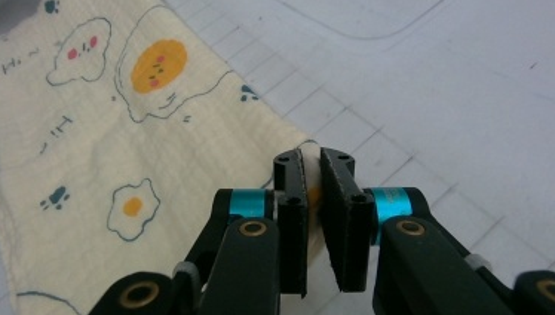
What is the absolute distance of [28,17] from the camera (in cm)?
27.5

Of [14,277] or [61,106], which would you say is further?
[61,106]

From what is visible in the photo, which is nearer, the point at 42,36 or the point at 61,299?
the point at 61,299

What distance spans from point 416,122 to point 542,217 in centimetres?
5.8

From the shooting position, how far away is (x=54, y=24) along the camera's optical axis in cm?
25.7

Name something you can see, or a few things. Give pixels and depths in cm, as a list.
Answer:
- cloth (89, 135): 18.5 cm

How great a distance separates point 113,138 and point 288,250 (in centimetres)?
14.3

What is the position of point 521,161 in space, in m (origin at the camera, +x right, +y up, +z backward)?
(0.096, -0.001, -0.126)

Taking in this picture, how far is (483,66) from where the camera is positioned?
5.94 inches

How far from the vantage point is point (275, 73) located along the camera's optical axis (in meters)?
0.18

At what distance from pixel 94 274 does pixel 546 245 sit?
0.579 feet

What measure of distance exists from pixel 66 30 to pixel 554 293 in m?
0.31

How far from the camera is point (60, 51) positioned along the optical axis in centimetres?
23.7

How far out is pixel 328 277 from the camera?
0.12 metres

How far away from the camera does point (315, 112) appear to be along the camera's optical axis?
15.9 centimetres

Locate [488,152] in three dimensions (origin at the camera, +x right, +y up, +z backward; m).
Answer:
(0.086, 0.002, -0.130)

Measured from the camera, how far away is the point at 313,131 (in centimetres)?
15.4

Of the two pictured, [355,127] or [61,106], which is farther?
[61,106]
